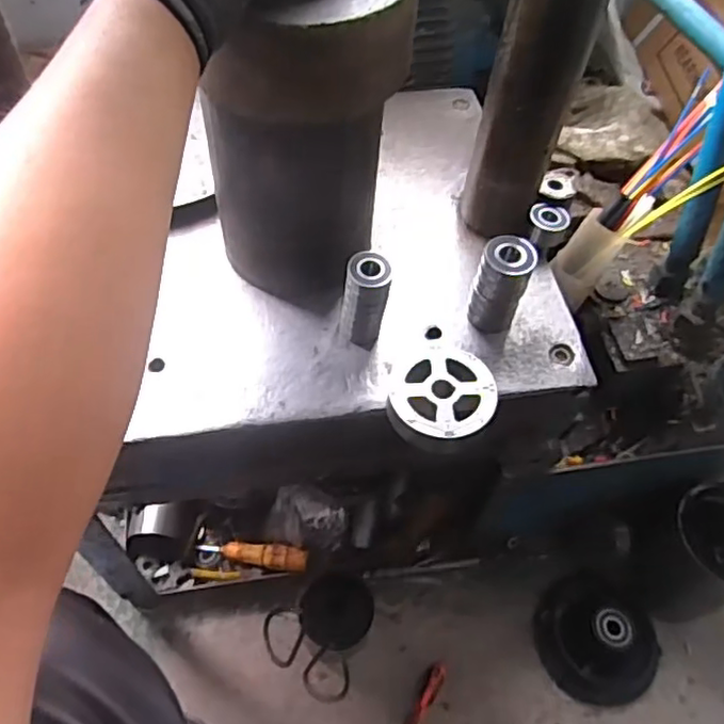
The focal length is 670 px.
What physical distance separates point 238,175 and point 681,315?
1.444ft

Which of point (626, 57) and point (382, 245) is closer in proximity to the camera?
point (382, 245)

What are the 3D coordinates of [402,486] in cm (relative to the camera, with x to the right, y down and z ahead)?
(5.1, 15.8, 87.7)

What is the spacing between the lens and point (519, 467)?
24.81 inches

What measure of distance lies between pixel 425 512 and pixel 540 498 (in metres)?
0.140

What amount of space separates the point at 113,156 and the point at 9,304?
8.1 centimetres

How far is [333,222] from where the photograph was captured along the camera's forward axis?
0.478m

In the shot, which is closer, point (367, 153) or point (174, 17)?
point (174, 17)

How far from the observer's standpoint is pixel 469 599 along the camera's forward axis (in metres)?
0.899

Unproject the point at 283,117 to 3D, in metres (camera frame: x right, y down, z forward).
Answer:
(-0.049, -0.152, 0.407)

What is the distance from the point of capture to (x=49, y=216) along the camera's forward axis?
0.708ft

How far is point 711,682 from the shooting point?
86.6 centimetres

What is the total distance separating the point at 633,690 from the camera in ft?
2.807

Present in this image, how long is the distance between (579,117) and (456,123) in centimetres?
27.0

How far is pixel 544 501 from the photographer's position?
82.2 cm

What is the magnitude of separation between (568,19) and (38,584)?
456 mm

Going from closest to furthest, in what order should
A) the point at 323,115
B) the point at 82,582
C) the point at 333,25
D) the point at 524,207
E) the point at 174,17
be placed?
the point at 174,17 < the point at 333,25 < the point at 323,115 < the point at 524,207 < the point at 82,582

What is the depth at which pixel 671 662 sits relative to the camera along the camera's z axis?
877 millimetres

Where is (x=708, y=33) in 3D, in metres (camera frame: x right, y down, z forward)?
(0.315, -0.300, 0.611)

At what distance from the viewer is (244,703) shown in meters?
0.811

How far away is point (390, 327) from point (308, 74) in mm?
240

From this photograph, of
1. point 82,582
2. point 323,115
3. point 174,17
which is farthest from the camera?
point 82,582

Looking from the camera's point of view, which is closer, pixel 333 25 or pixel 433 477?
pixel 333 25
